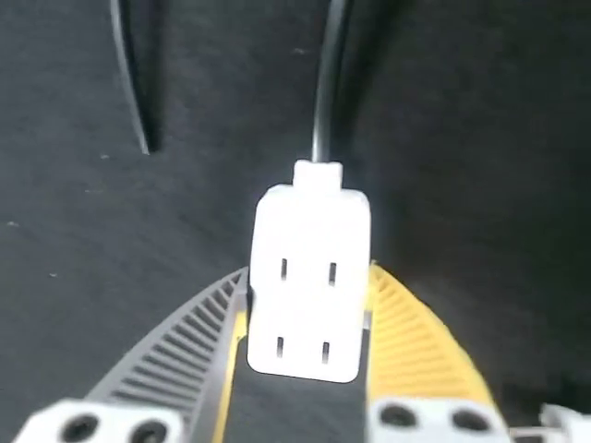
The camera sees the white outlet socket at (309, 278) at a depth of 10.2 cm.
From the lens, the spot at pixel (479, 191) is about 10.7 cm away.
The depth of the spot at pixel (130, 246) is 12.8 cm.
Of the spot at pixel (368, 209) and the spot at pixel (72, 227), the more remote from the camera is the spot at pixel (72, 227).
Judging by eye, the spot at pixel (156, 105) is 11.4 cm from the camera.
In this image, the depth of the spot at pixel (508, 52) is roughly 9.7 cm.
